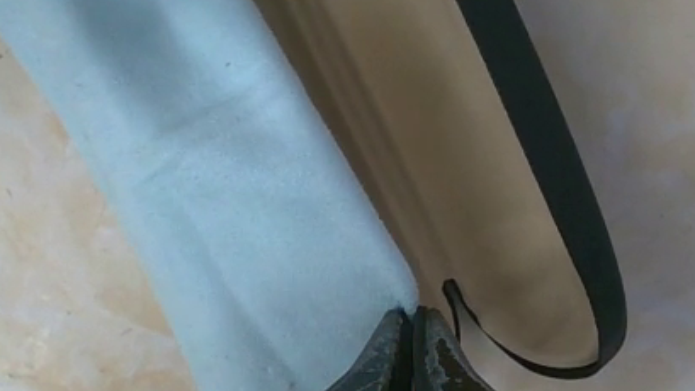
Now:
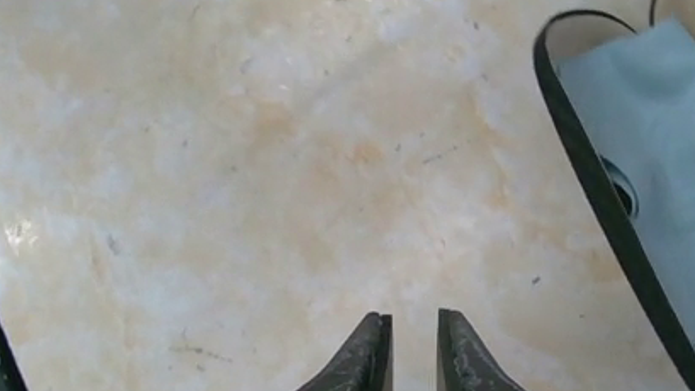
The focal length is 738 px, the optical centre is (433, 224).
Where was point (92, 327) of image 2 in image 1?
out of view
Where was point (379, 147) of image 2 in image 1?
out of view
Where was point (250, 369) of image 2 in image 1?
out of view
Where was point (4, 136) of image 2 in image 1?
out of view
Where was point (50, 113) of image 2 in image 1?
out of view
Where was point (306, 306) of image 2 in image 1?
out of view
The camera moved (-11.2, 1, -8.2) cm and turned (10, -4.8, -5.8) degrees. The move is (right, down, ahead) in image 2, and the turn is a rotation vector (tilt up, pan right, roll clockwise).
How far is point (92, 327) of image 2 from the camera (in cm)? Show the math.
Match in image 1: out of view, so can't triangulate
Estimated depth: about 35.3 cm
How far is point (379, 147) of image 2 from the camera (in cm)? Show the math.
Match in image 1: out of view, so can't triangulate
Estimated depth: about 31.8 cm
